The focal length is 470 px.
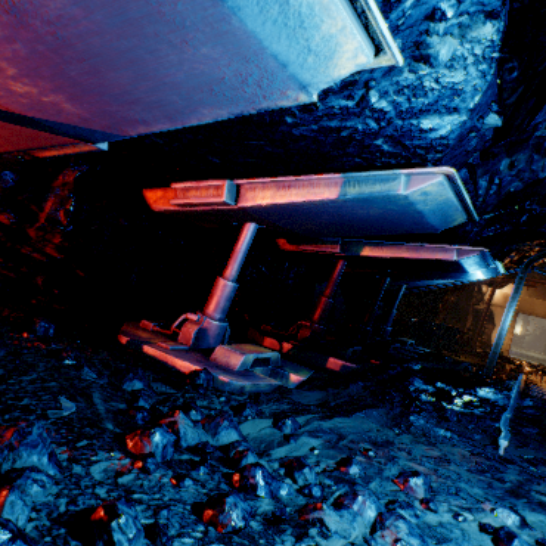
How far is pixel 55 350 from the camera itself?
139 inches

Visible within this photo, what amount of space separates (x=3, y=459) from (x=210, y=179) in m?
3.18

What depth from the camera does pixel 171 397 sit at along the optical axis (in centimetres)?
372

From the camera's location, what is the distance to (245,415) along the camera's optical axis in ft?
12.1

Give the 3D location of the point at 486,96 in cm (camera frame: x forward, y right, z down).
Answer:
(340, 154, -128)

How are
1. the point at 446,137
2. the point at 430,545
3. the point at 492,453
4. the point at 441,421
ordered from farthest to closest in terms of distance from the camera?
the point at 441,421, the point at 492,453, the point at 446,137, the point at 430,545

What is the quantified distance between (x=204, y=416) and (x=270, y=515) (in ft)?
3.79

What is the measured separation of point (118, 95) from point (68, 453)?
5.59 ft

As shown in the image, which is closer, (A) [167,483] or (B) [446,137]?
(A) [167,483]

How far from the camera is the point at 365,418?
4706 mm

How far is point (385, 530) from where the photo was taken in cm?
250

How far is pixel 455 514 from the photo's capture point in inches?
120

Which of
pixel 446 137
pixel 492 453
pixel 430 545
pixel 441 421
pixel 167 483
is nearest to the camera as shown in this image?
pixel 167 483

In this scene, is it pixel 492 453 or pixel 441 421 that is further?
pixel 441 421

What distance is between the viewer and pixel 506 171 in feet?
17.5

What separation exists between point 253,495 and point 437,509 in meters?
1.28

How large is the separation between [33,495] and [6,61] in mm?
1761

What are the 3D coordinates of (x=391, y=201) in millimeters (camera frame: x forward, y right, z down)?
(3941, 989, -602)

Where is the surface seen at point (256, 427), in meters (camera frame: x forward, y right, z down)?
(3.63, -0.13, 1.17)

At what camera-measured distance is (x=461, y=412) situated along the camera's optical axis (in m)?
6.43

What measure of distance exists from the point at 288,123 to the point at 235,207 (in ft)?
4.55

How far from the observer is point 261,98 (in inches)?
86.8

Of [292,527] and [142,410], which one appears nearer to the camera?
[292,527]
